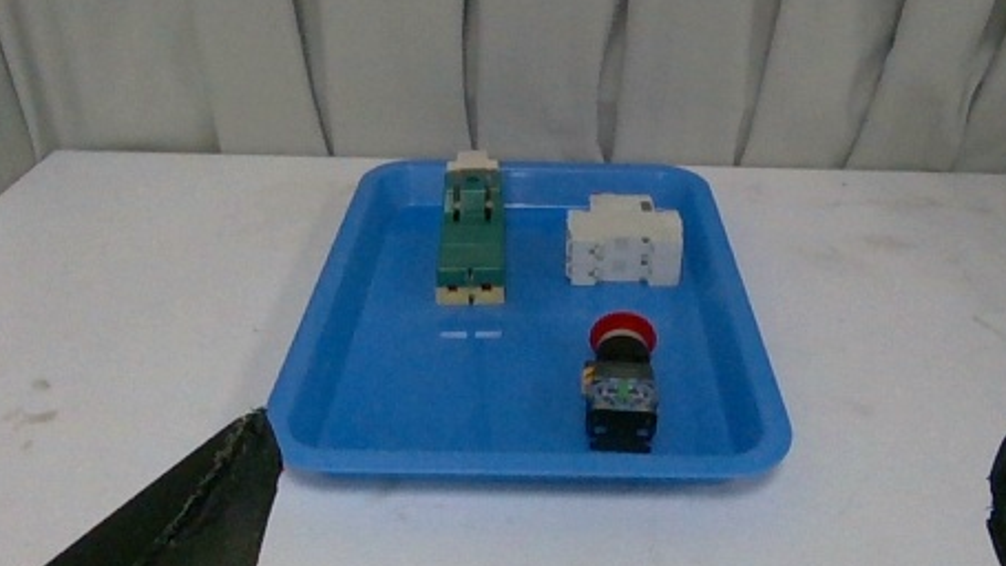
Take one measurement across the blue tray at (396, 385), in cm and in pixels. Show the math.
Physical span ≈ 25.9 cm
Edges: (303, 318), (754, 324)
Span in the image = √((754 - 303)² + (324 - 318)²) = 451 px
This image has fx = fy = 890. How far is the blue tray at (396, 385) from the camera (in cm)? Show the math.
Distance = focal length · physical span / span in the image = 890 · 25.9 / 451 = 51.1 cm
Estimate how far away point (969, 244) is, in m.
0.665
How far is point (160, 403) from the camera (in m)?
0.493
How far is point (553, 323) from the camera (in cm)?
56.0
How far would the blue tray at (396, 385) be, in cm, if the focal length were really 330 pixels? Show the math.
Distance = focal length · physical span / span in the image = 330 · 25.9 / 451 = 19.0 cm
